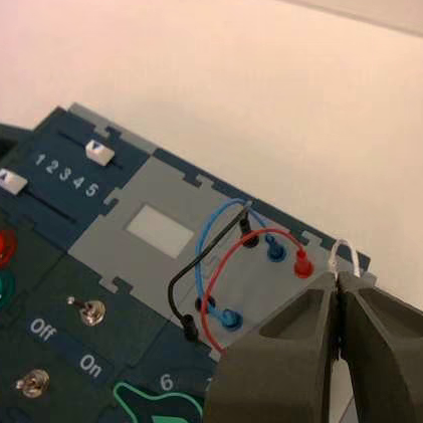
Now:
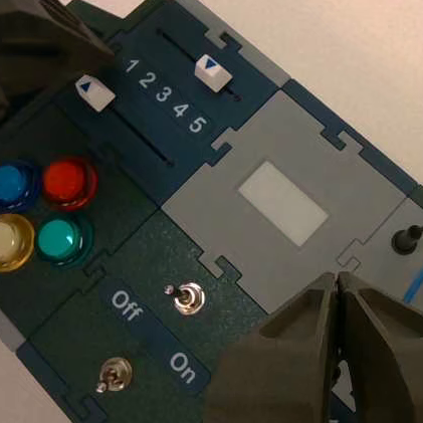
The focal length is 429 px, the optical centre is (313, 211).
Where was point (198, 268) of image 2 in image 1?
[99, 290]
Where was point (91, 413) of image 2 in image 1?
[16, 420]
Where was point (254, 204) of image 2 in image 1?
[138, 236]
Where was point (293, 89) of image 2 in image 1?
[161, 154]
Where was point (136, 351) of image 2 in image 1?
[52, 361]
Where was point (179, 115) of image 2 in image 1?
[77, 186]
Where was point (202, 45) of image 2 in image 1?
[92, 137]
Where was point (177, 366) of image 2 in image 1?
[85, 365]
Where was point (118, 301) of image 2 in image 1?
[35, 327]
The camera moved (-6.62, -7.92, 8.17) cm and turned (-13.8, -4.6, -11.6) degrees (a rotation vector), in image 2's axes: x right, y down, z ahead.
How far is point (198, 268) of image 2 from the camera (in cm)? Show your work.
In image 1: (99, 290)
Lens distortion: small
Corrected for the turn = (99, 290) rotated by (13.8, 4.6, 11.6) degrees = (140, 146)
Shift in y = 146 - 268 = -122 px
Pixels from centre = 146 - 211 = -65 px
Depth = (focal length * move down - pixels from centre * move ahead) / shift = (429 * (-7.92) - (-65) * 8.17) / (-122) = (-3397.68 - (-531.05)) / (-122) = -2866.63 / (-122) = 23.5 cm
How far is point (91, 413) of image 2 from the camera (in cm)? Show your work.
In image 1: (16, 420)
Lens distortion: small
Corrected for the turn = (16, 420) rotated by (13.8, 4.6, 11.6) degrees = (59, 245)
Shift in y = 245 - 413 = -168 px
Pixels from centre = 245 - 211 = 34 px
Depth = (focal length * move down - pixels from centre * move ahead) / shift = (429 * (-7.92) - 34 * 8.17) / (-168) = (-3397.68 - 277.78) / (-168) = -3675.46 / (-168) = 21.9 cm
